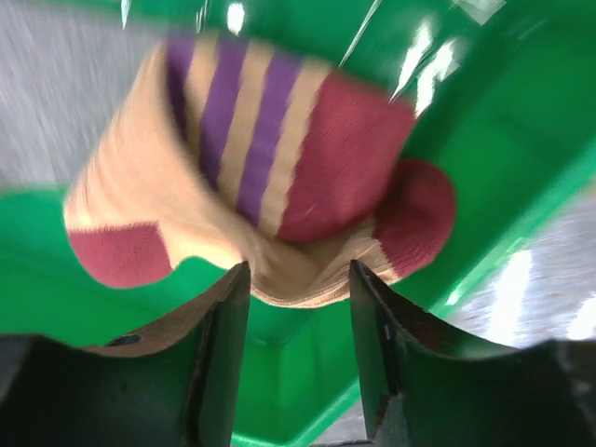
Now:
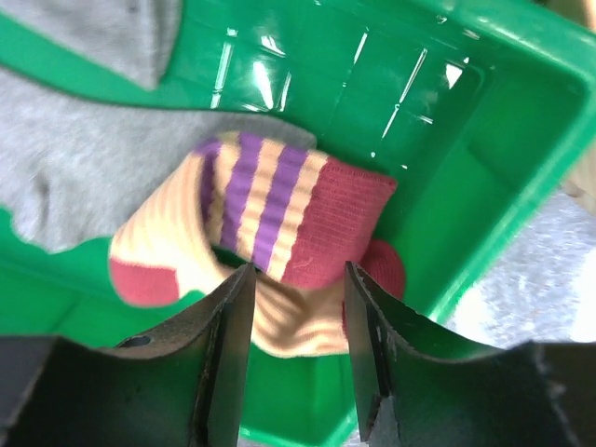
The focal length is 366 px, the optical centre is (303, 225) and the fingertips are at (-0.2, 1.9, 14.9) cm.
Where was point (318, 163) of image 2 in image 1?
[316, 79]
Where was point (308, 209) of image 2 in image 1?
[306, 144]
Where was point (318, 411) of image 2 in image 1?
[286, 404]
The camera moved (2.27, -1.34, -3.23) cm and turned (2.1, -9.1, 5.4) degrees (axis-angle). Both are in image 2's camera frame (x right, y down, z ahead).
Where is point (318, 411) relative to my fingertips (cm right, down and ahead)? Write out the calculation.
Match in image 1: (286, 404)
Lens distortion: small
With the camera's turn undone = (286, 404) rotated by (-2.1, 9.1, -5.4) degrees = (363, 421)
Parallax in x = 363 - 318 = 45 px
Pixels from centre = 363 - 303 = 60 px
Depth = (focal length · move right - pixels from centre · move ahead) / parallax = (366 · 2.27 - 60 · (-3.23)) / 45 = (830.82 - (-193.8)) / 45 = 1024.62 / 45 = 22.8 cm
Right of the camera = (x - centre x) · depth / focal length = (318 - 303) · 22.8 / 366 = 0.9 cm
Down from the camera = (y - centre y) · depth / focal length = (411 - 225) · 22.8 / 366 = 11.6 cm
Offset = (right, down, depth) - fingertips = (0.9, 11.6, 22.8) - (-0.2, 1.9, 14.9) = (1.1, 9.7, 7.9) cm
Between the fingers? no
